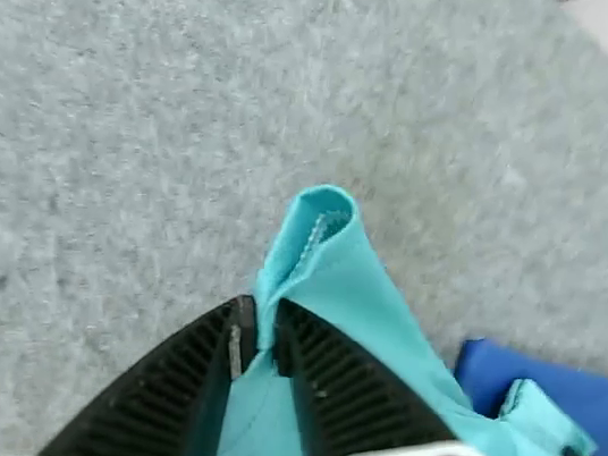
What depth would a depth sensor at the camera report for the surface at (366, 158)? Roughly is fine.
26 centimetres
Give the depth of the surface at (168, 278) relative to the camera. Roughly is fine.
22 centimetres
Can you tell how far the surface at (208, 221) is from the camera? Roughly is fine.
23 centimetres
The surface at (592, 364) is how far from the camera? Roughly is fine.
32 centimetres
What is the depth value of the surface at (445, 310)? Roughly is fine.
28 centimetres
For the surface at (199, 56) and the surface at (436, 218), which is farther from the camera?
The surface at (436, 218)
